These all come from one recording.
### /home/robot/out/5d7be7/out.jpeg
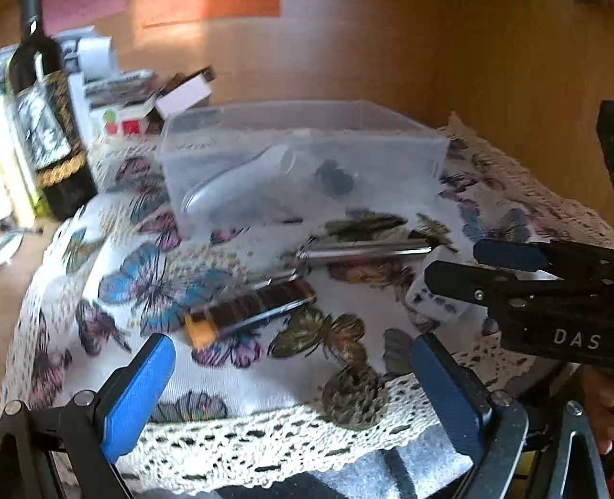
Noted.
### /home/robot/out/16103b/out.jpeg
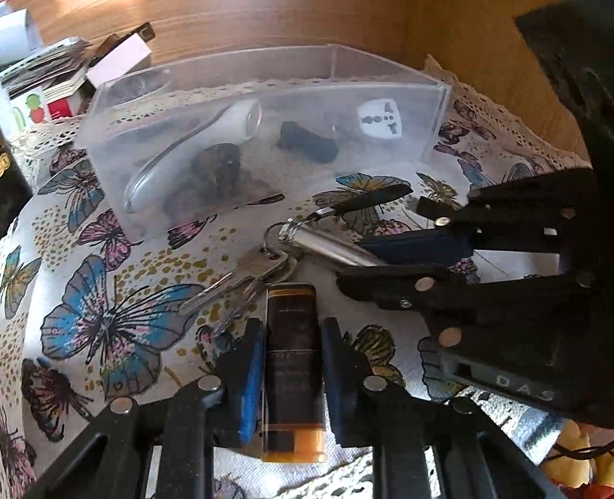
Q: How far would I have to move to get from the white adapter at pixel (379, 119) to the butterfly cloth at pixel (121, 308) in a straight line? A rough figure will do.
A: 8 in
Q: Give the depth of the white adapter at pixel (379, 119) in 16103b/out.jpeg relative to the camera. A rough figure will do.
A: 7 in
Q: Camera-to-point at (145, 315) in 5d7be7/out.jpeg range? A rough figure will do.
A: 6 in
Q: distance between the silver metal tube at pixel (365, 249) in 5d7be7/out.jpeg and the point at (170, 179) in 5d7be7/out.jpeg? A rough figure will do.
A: 6 in
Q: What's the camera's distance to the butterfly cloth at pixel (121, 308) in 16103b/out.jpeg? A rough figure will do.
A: 5 in
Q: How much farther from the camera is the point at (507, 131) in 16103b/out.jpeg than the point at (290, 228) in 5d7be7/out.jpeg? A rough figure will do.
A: 3 in
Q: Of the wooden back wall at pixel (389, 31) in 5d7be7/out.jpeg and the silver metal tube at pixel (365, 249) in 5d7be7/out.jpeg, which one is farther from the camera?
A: the wooden back wall
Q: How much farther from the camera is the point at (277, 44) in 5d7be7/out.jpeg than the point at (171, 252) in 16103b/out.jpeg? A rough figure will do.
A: 9 in
